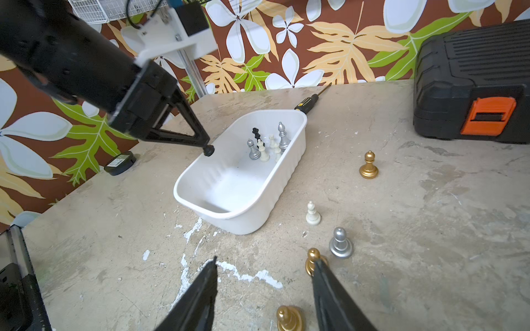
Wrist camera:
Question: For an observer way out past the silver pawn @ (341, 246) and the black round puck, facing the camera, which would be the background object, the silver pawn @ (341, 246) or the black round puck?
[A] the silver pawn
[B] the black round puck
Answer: [A]

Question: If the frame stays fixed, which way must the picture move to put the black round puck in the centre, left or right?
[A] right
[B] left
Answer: [A]

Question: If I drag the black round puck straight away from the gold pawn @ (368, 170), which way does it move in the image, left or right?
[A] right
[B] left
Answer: [B]

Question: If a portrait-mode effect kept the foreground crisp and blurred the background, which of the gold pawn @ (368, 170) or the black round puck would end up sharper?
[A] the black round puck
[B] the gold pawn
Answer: [B]

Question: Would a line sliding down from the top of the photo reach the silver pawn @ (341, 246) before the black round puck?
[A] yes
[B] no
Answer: [B]

